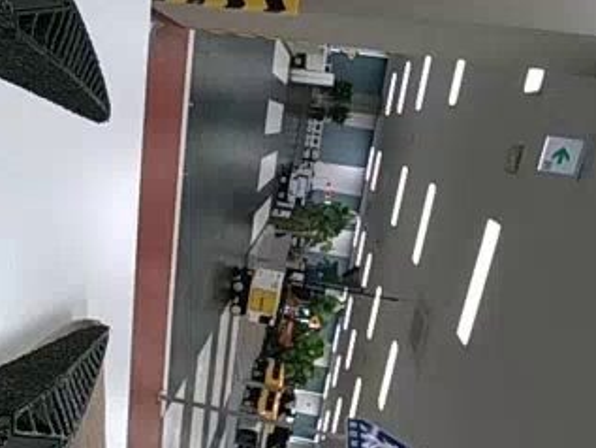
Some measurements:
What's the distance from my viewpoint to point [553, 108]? 3.2 m
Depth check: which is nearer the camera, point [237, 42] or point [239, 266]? point [237, 42]
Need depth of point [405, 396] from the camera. 5.9 m
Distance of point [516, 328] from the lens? 3.3 m
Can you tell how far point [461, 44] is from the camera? 2.1 m
